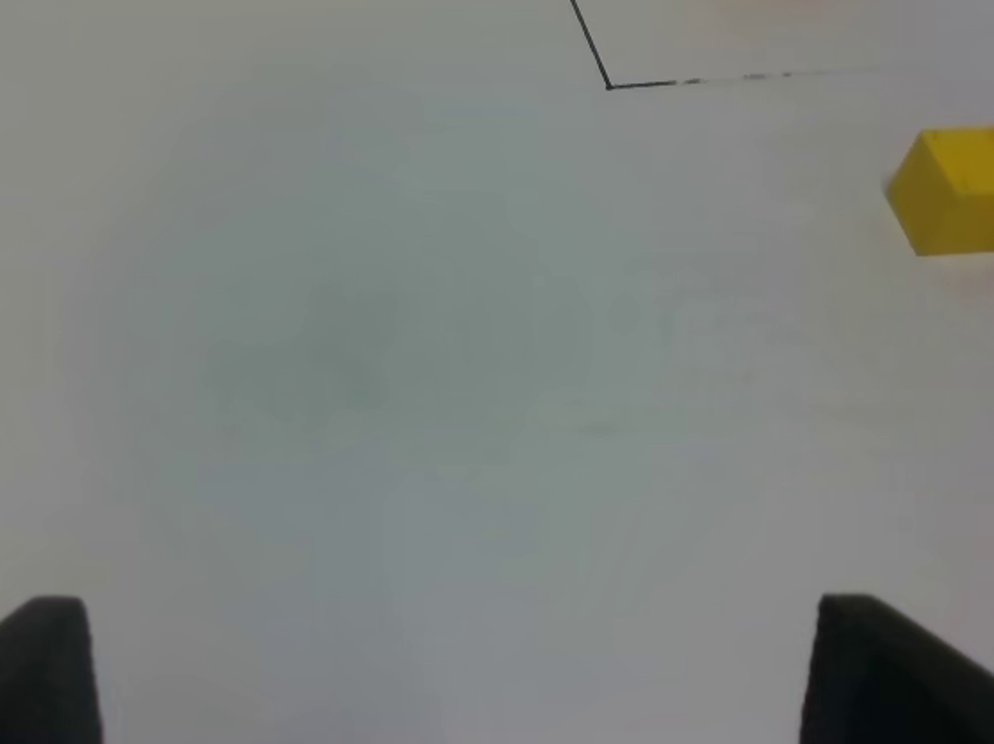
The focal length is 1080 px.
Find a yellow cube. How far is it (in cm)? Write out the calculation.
Pixel: (941, 193)
Edge pixels: (940, 130), (940, 253)
Size in the image = 253 - 130 = 123 px
Physical size ≈ 5.0 cm
Distance = focal length * physical size / size in the image = 1080 * 5.0 / 123 = 43.9 cm
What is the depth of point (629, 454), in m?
0.390
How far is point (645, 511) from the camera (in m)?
0.377
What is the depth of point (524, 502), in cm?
37.8
